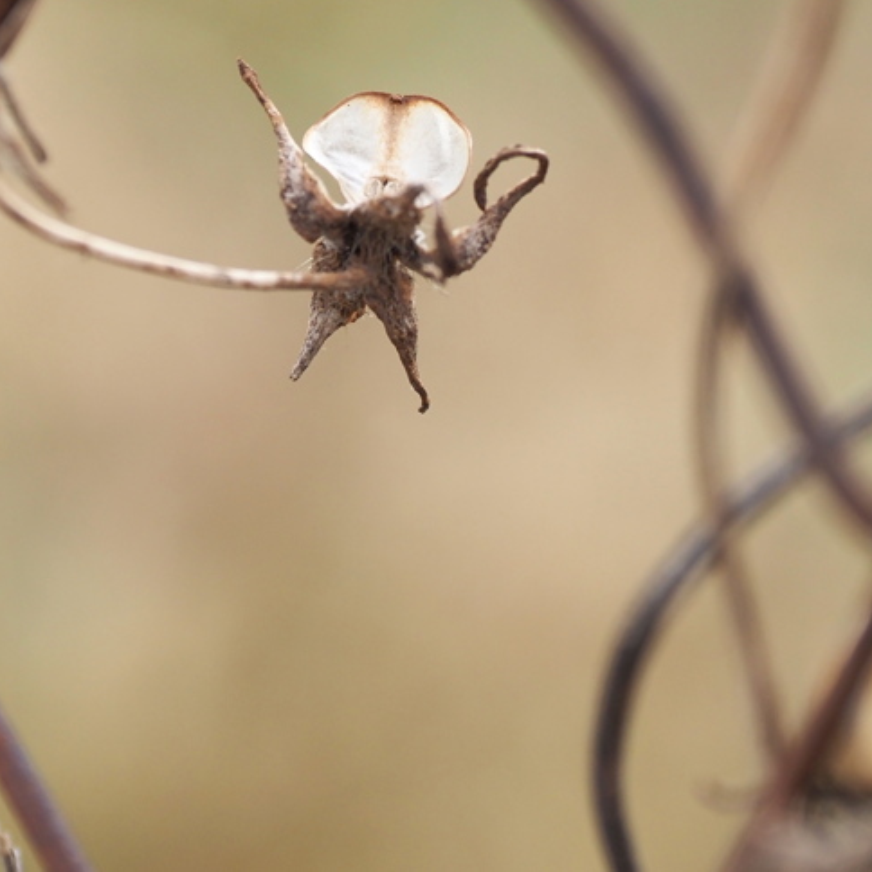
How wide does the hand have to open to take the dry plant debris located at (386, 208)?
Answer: 16 mm
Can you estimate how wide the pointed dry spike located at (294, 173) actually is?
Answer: Probably around 2 mm.
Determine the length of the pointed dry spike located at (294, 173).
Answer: Roughly 13 mm.
